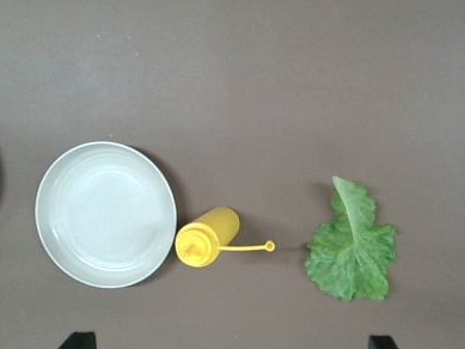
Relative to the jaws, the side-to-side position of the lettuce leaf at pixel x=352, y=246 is 123 millimeters to the right.
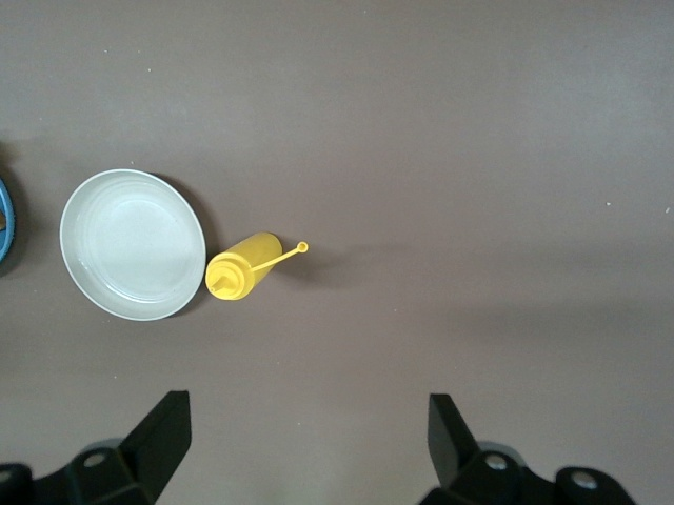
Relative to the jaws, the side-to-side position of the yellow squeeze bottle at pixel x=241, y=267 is 80 millimeters to the left.
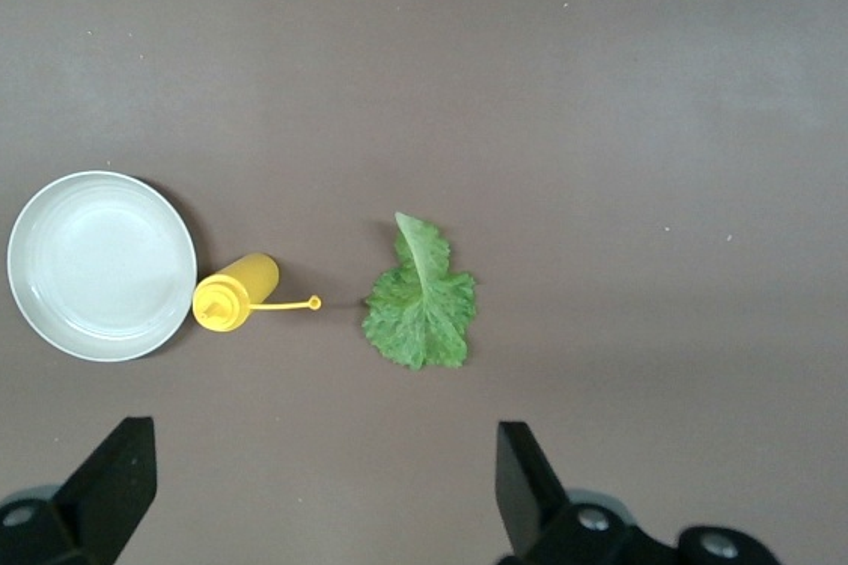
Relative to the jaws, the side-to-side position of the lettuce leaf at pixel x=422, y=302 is 68 millimeters to the right.
